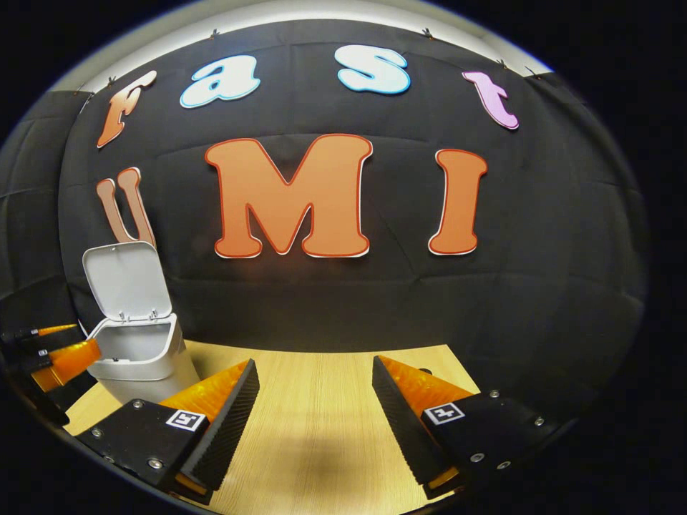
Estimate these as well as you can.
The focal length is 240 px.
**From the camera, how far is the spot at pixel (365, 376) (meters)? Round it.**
Looks like 0.56 m.

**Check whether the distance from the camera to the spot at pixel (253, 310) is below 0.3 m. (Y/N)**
N

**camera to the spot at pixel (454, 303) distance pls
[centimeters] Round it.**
Roughly 62 cm.

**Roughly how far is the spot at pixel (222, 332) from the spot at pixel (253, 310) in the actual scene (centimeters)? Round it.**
Roughly 15 cm.

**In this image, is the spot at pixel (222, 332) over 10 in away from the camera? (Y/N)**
Y

